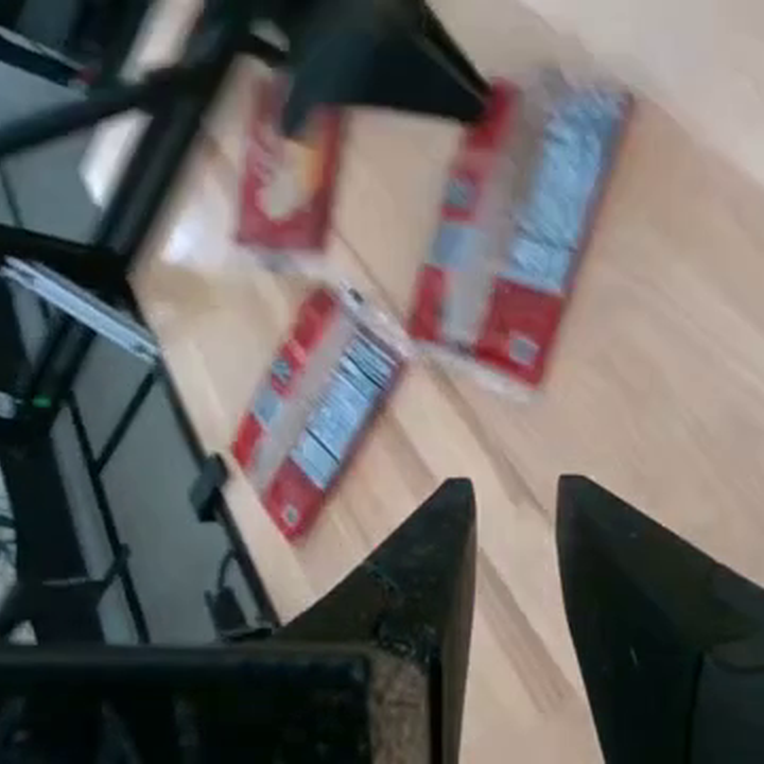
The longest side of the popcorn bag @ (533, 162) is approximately 170 mm.
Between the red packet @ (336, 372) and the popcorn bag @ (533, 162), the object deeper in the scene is the red packet.
